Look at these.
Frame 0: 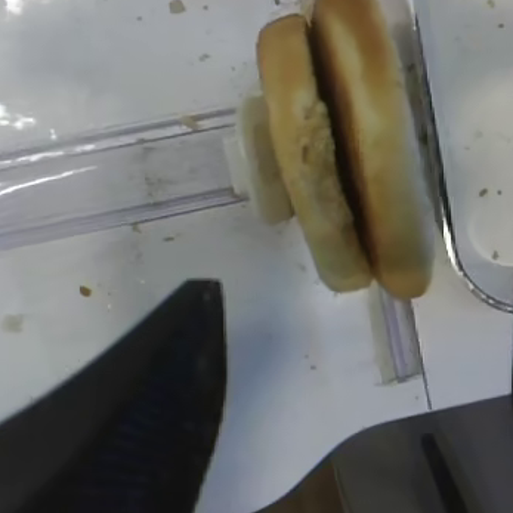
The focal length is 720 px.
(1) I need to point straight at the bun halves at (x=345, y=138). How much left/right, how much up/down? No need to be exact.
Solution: left 1 cm, up 1 cm
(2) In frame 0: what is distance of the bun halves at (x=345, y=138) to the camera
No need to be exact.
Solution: approx. 18 cm
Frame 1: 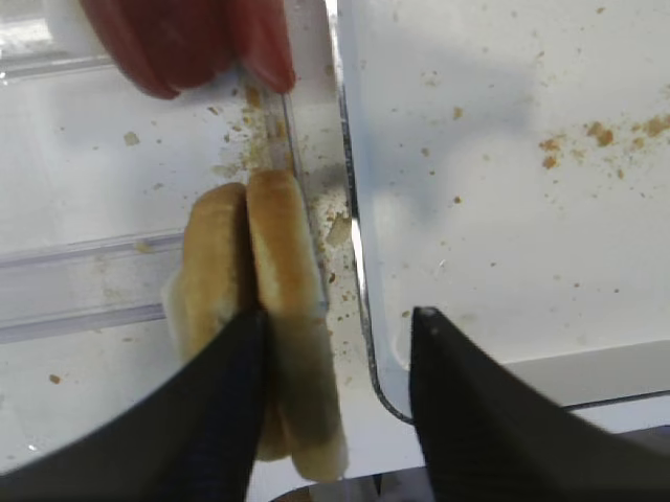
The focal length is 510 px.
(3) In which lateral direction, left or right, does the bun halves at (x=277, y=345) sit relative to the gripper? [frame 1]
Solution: left
